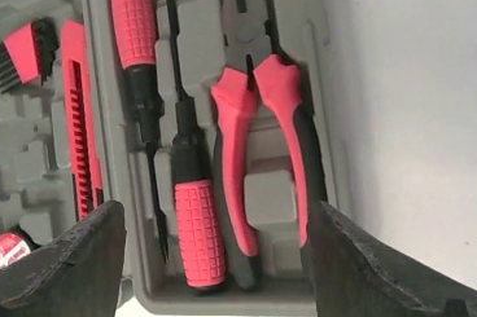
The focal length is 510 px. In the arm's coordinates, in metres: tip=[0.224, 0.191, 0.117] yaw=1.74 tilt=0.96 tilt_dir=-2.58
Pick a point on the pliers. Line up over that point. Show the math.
Pliers: pixel (253, 62)
Where the gripper would land: (307, 184)
Gap right in the image ≈ -0.031 m
Gap up in the image ≈ 0.056 m
Image right, in the arm's axes = (cos(yaw), sin(yaw)) = (cos(1.74), sin(1.74)) = (-0.168, 0.986)
Image up, in the arm's axes = (-sin(yaw), cos(yaw)) = (-0.986, -0.168)
Move = gap right * image right + gap up * image up = -0.031 * (-0.168, 0.986) + 0.056 * (-0.986, -0.168) = (-0.050, -0.040) m
Target = tip + move = (0.224, 0.191) + (-0.050, -0.040) = (0.174, 0.151) m
Length of the move = sqrt((-0.050)^2 + (-0.040)^2) = 0.064 m
Lined up before moving (within 0.02 m)? 0.064 >= 0.02, so no
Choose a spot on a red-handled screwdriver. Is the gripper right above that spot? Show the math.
Red-handled screwdriver: pixel (132, 7)
Where the gripper would land: (307, 184)
Gap right in the image ≈ -0.098 m
Gap up in the image ≈ 0.089 m
Image right, in the arm's axes = (cos(yaw), sin(yaw)) = (cos(1.74), sin(1.74)) = (-0.168, 0.986)
Image up, in the arm's axes = (-sin(yaw), cos(yaw)) = (-0.986, -0.168)
Move = gap right * image right + gap up * image up = -0.098 * (-0.168, 0.986) + 0.089 * (-0.986, -0.168) = (-0.071, -0.112) m
Target = tip + move = (0.224, 0.191) + (-0.071, -0.112) = (0.153, 0.079) m
Length of the move = sqrt((-0.071)^2 + (-0.112)^2) = 0.133 m
Lined up (within 0.02 m)? 0.133 >= 0.02, so no
